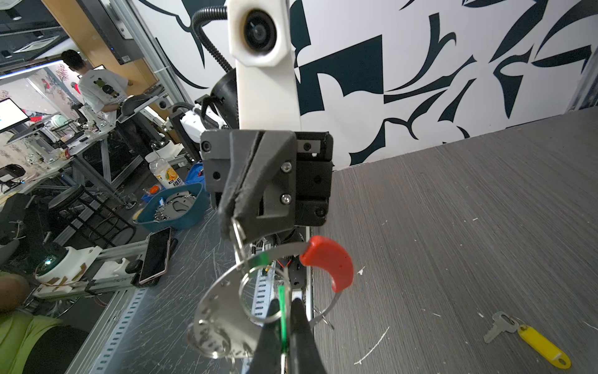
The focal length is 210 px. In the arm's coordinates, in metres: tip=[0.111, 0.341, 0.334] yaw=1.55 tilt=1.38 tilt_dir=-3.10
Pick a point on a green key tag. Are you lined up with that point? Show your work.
Green key tag: pixel (282, 311)
Going straight down, the gripper lands: below the image
Offset right in the image: about 0.004 m
Offset up in the image: about -0.006 m, ignoring height (the point only appears above the landing spot because of the viewpoint)
Image right, in the arm's axes = (cos(yaw), sin(yaw)) = (cos(1.55), sin(1.55)) = (0.021, 1.000)
Image up, in the arm's axes = (-sin(yaw), cos(yaw)) = (-1.000, 0.021)
Move = offset right * image right + offset up * image up = 0.004 * (0.021, 1.000) + (-0.006) * (-1.000, 0.021) = (0.006, 0.004) m
Goal = tip + move = (0.111, 0.341) + (0.006, 0.004) = (0.117, 0.345) m
Length of the move = sqrt(0.006^2 + 0.004^2) = 0.007 m
Lined up (within 0.02 m)? 0.007 < 0.02, so yes
